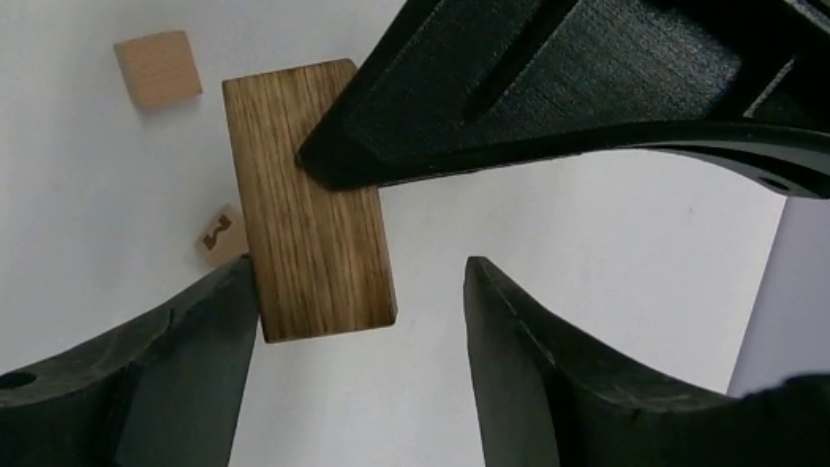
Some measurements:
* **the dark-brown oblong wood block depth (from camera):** 13.7 cm.
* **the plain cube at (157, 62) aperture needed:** 3.1 cm.
